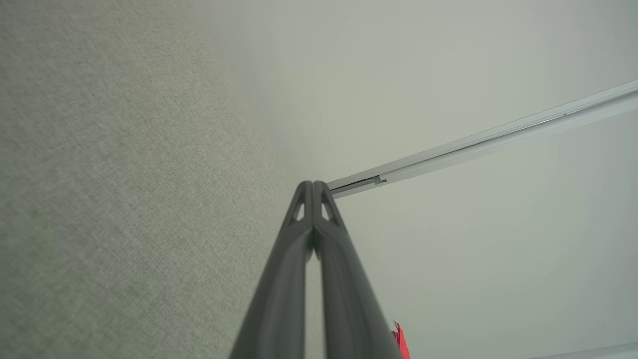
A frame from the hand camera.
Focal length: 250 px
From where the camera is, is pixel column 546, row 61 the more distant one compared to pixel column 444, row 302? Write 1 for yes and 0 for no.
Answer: 0
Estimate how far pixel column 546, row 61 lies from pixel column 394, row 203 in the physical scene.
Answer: Approximately 52.8 centimetres
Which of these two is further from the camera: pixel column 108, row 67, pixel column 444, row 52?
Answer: Pixel column 444, row 52
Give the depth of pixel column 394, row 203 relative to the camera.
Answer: Approximately 79.9 centimetres
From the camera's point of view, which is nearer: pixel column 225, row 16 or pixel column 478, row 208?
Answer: Pixel column 225, row 16
